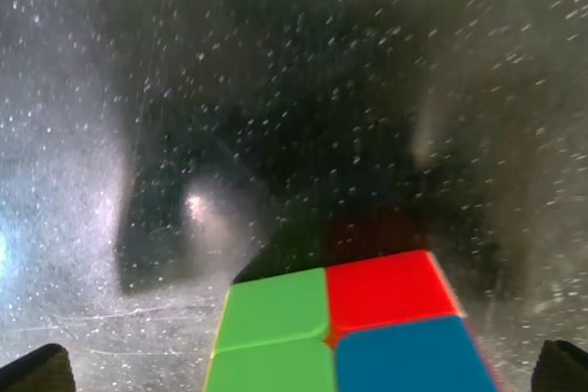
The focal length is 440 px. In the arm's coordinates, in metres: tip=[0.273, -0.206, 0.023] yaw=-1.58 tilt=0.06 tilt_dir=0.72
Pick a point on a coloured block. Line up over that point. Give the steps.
Coloured block: pixel (416, 387)
Spot straight below the gripper: (280, 309)
Gap right in the picture ≈ 0.024 m
Gap up in the picture ≈ 0.018 m (measured in the arm's xy plane; from this camera angle, the point appears below the landing spot)
Picture right, in the arm's axes = (cos(yaw), sin(yaw)) = (cos(-1.58), sin(-1.58)) = (-0.009, -1.000)
Picture up, in the arm's axes = (-sin(yaw), cos(yaw)) = (1.000, -0.009)
Move = gap right * picture right + gap up * picture up = 0.024 * (-0.009, -1.000) + 0.018 * (1.000, -0.009) = (0.018, -0.024) m
Target = tip + move = (0.273, -0.206) + (0.018, -0.024) = (0.291, -0.230) m
Length of the move = sqrt(0.018^2 + (-0.024)^2) = 0.030 m
Lined up before moving (within 0.02 m)? 0.030 >= 0.02, so no
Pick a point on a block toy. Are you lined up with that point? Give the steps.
Block toy: pixel (351, 377)
Spot straight below the gripper: (280, 309)
Gap right in the picture ≈ 0.014 m
Gap up in the picture ≈ 0.015 m (measured in the arm's xy plane; from this camera angle, the point appears below the landing spot)
Picture right, in the arm's axes = (cos(yaw), sin(yaw)) = (cos(-1.58), sin(-1.58)) = (-0.009, -1.000)
Picture up, in the arm's axes = (-sin(yaw), cos(yaw)) = (1.000, -0.009)
Move = gap right * picture right + gap up * picture up = 0.014 * (-0.009, -1.000) + 0.015 * (1.000, -0.009) = (0.015, -0.014) m
Target = tip + move = (0.273, -0.206) + (0.015, -0.014) = (0.288, -0.220) m
Length of the move = sqrt(0.015^2 + (-0.014)^2) = 0.021 m
Lined up (within 0.02 m)? 0.021 >= 0.02, so no
